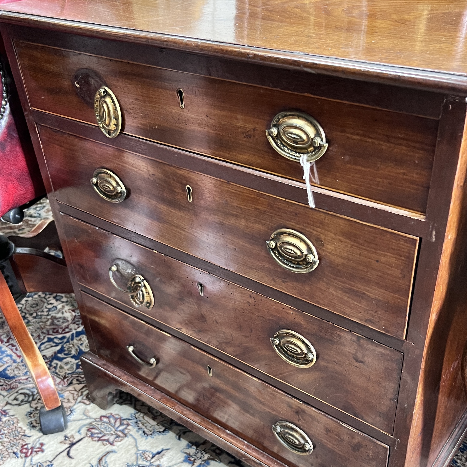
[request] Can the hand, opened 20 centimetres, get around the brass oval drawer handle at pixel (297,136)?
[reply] Yes
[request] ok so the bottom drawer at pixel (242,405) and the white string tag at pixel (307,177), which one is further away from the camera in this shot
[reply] bottom drawer
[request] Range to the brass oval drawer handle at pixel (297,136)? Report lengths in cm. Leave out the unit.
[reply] 94.6
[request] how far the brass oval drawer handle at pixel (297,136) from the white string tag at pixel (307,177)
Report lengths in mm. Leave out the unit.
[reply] 51
